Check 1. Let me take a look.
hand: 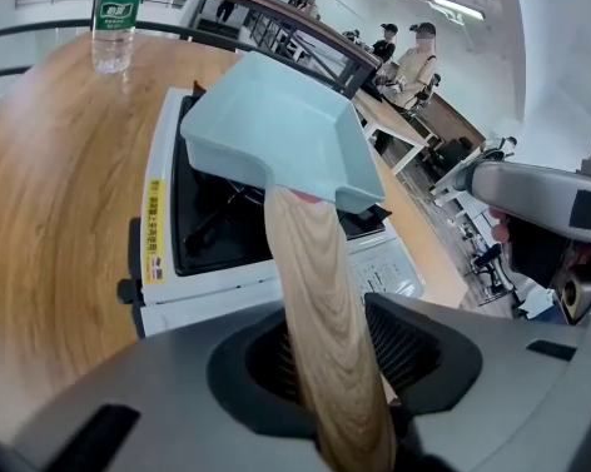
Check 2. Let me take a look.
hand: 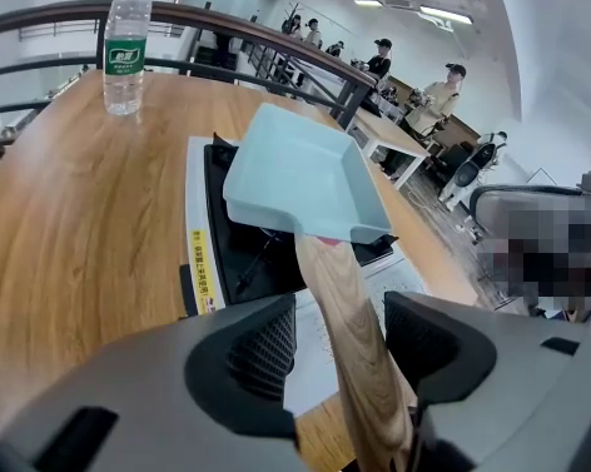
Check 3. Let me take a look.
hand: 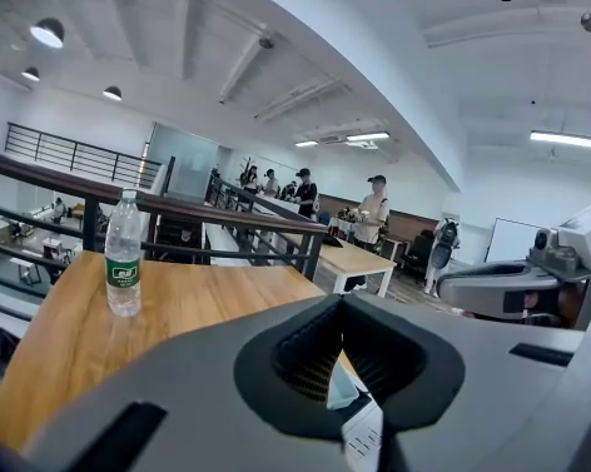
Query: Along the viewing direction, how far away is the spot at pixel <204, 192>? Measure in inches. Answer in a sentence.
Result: From the viewpoint of this photo, the spot at pixel <204, 192> is 227.4 in away.
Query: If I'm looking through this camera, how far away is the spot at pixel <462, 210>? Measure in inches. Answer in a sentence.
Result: The spot at pixel <462, 210> is at a depth of 113.4 in.
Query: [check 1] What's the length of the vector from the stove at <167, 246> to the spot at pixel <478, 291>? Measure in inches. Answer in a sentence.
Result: Going straight from the stove at <167, 246> to the spot at pixel <478, 291> covers 125.1 in.
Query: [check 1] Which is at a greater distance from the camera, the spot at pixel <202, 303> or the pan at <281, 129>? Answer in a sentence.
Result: Comparing the spot at pixel <202, 303> with the pan at <281, 129>, the object at greater depth is the pan at <281, 129>.
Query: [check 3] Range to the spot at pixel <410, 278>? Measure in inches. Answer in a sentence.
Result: The camera's distance to the spot at pixel <410, 278> comes out to 139.2 in.
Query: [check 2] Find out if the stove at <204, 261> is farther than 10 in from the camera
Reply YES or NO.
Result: NO
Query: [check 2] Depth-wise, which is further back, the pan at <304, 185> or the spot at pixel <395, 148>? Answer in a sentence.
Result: Of the pan at <304, 185> and the spot at pixel <395, 148>, the one sitting further away is the spot at pixel <395, 148>.
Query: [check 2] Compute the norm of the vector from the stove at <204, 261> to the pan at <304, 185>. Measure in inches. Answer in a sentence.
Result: The actual distance between the stove at <204, 261> and the pan at <304, 185> is close to 5.1 in.
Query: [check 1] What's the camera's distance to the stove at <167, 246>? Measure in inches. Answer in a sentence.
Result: The stove at <167, 246> appears at a camera distance of 4.6 in.
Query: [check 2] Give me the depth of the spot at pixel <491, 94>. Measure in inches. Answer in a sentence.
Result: The spot at pixel <491, 94> sits 66.7 in from the camera.
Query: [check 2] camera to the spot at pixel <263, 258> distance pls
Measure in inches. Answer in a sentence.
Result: The spot at pixel <263, 258> appears at a camera distance of 6.9 in.
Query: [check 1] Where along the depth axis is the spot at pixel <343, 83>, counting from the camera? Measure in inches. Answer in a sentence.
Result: In camera coordinates, the spot at pixel <343, 83> has a depth of 34.6 in.
